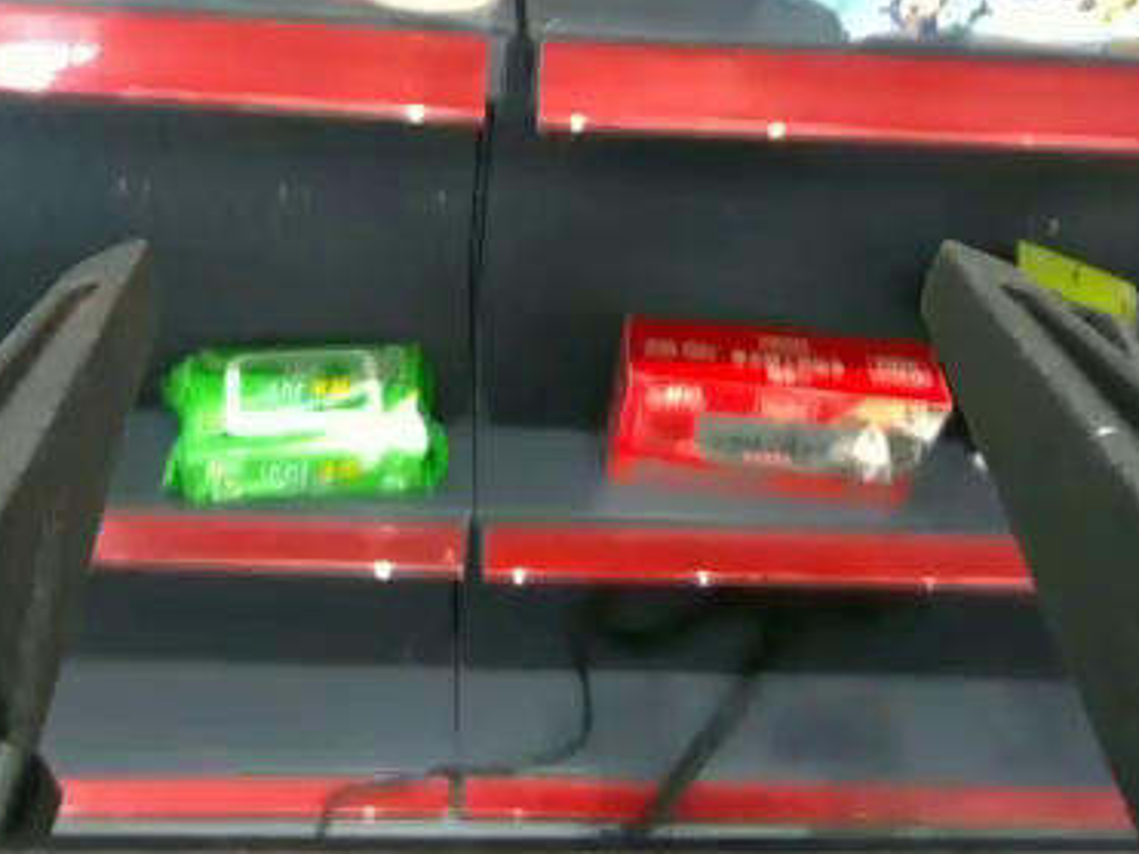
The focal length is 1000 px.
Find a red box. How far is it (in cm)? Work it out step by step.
Pixel: (802, 413)
Opposite edges: (615, 396), (939, 427)
Size in pixels = √((939 - 615)² + (427 - 396)²) = 325 px
True size ≈ 23.9 cm
Distance from the camera = focal length × true size / size in pixels = 1000 × 23.9 / 325 = 73.5 cm
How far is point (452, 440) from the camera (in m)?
0.771
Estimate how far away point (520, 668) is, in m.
0.997
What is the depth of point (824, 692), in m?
1.065
